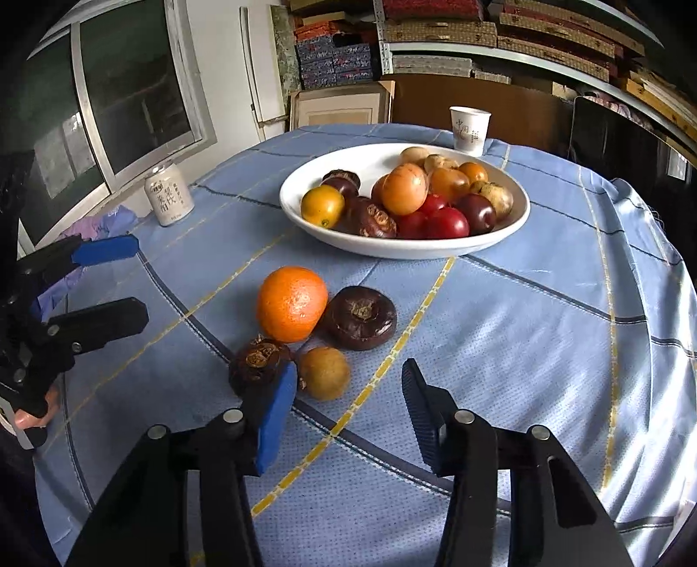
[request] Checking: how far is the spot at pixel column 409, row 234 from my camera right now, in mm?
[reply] The depth is 201 mm.
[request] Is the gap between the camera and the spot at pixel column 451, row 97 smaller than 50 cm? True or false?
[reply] False.
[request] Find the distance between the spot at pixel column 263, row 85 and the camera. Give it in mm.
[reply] Roughly 1139 mm from the viewpoint.
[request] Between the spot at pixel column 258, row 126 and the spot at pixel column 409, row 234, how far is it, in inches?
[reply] About 61 in.
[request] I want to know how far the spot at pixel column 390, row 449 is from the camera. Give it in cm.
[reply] That's 12 cm.
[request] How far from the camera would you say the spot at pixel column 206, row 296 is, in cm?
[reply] Maybe 21 cm.
